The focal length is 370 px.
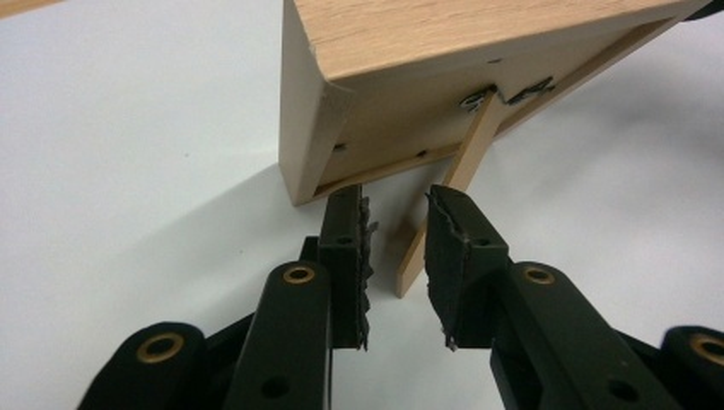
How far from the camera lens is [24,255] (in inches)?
6.30

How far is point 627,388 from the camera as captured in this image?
4.1 cm

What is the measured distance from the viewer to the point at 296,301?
0.063m

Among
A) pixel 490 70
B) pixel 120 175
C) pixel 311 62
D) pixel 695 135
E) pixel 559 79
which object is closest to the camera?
pixel 311 62

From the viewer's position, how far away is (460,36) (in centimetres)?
7.7

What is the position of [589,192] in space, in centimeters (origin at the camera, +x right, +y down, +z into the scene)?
(12.4, -0.7, 19.8)

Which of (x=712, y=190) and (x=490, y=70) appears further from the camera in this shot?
(x=712, y=190)

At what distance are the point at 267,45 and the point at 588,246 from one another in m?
0.227

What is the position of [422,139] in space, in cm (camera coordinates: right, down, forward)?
(2.7, -2.8, 16.1)

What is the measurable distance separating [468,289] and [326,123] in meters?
0.045

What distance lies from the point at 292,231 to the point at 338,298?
105mm

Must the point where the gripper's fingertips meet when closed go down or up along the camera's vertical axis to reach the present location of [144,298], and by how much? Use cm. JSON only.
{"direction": "down", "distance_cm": 3.3}

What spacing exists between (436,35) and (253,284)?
4.93 inches

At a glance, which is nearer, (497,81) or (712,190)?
(497,81)

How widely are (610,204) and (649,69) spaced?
0.139 meters

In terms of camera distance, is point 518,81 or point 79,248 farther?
point 79,248

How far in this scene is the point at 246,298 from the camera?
0.513 feet

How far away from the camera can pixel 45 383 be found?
0.441 feet

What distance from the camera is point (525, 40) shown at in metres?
0.082

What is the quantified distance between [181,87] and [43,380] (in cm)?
16.1

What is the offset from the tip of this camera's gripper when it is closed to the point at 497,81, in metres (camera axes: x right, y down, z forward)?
(0.034, -0.047, 0.008)

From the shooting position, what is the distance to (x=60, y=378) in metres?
0.136

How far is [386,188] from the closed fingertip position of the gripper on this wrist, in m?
0.080

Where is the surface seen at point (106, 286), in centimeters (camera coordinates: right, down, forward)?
(-10.7, 3.5, 15.5)

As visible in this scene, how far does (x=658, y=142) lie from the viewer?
223mm

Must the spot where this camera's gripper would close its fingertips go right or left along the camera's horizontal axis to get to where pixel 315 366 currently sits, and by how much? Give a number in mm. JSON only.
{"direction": "left", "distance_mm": 17}

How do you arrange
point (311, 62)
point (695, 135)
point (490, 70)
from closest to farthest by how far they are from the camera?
point (311, 62), point (490, 70), point (695, 135)
